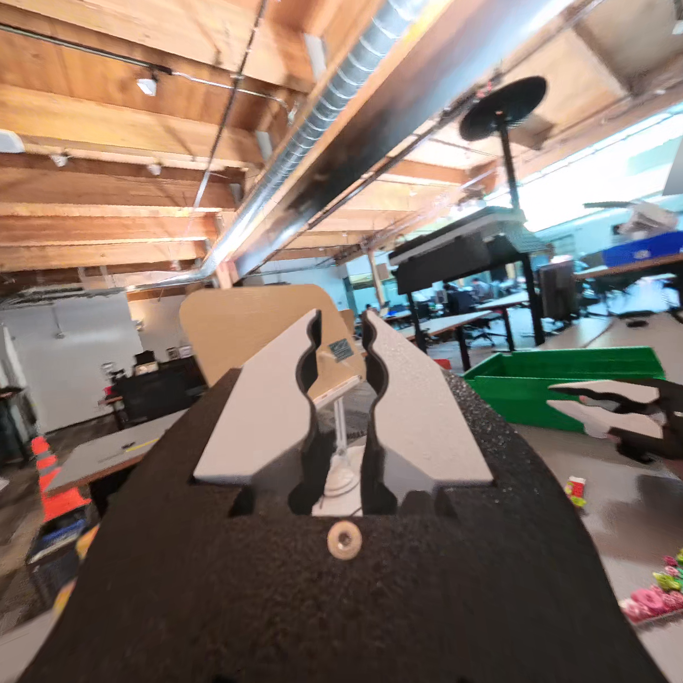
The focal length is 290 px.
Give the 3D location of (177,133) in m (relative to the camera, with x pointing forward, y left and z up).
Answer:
(2.939, 1.684, 2.136)

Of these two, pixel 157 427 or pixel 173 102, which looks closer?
pixel 157 427

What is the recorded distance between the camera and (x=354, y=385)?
0.536 meters

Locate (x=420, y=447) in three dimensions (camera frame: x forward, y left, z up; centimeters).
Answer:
(7.0, -1.9, -2.6)

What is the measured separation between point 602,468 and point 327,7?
3387 mm

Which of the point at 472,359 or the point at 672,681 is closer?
the point at 672,681

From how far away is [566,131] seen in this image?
172.50 inches

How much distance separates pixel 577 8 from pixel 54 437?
28.327 ft

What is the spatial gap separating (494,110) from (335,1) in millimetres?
1895

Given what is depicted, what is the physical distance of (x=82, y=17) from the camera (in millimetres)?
1634

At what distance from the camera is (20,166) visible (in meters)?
3.119

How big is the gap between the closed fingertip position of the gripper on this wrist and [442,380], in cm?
7.5

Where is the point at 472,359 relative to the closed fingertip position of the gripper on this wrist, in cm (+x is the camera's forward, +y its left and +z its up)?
(373.7, -177.4, -25.9)

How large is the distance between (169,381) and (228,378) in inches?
113.04

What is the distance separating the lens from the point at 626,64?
3.796 metres

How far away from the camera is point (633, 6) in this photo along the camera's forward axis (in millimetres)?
2930

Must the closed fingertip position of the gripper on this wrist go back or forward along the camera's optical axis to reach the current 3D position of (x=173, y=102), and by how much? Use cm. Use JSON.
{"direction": "forward", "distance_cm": 262.4}

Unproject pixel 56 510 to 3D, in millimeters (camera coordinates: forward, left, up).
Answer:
(2042, 2035, -1206)

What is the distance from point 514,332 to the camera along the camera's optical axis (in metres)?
4.559

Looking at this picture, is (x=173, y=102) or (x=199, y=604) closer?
(x=199, y=604)

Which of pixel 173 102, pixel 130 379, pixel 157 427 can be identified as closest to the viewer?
pixel 157 427

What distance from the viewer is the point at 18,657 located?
1.053 ft

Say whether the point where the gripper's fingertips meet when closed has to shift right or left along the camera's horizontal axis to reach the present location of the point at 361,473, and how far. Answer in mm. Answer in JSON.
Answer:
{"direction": "right", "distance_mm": 37}

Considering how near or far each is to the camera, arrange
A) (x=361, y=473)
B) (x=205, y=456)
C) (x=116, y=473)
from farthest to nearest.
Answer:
(x=116, y=473), (x=361, y=473), (x=205, y=456)

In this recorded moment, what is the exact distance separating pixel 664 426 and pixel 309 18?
3.398 metres

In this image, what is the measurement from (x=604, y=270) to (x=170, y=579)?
2049 millimetres

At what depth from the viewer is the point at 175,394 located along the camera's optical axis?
2.515 metres
